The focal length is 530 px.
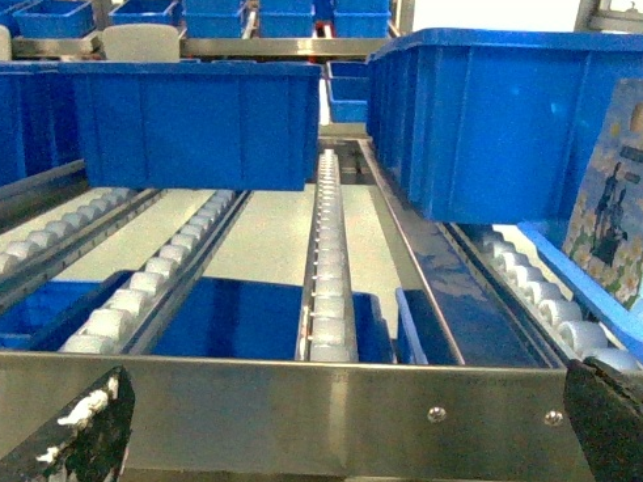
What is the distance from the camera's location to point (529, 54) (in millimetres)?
456

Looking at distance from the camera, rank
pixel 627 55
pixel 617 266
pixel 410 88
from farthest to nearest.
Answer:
1. pixel 410 88
2. pixel 627 55
3. pixel 617 266

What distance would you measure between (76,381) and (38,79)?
0.609 m

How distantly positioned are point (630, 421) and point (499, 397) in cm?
17.9

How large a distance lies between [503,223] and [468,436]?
0.292 metres

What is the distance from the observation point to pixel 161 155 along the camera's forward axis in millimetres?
732

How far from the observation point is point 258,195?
2.908 ft

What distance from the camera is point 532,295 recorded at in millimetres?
411

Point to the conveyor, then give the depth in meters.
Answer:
(324, 266), 0.466 meters

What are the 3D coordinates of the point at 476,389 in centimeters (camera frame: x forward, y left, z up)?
(25.3, -7.4, -7.1)

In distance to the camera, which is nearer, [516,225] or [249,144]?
[516,225]

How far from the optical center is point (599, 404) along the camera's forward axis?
9.3 cm

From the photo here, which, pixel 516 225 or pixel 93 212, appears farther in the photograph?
pixel 93 212

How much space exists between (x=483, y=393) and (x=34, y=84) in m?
0.715

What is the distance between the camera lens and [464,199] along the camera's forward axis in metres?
0.501

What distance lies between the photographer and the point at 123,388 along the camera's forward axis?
0.304 ft

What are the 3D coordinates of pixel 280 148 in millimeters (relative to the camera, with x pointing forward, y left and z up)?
(727, 55, 126)

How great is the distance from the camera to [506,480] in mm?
260
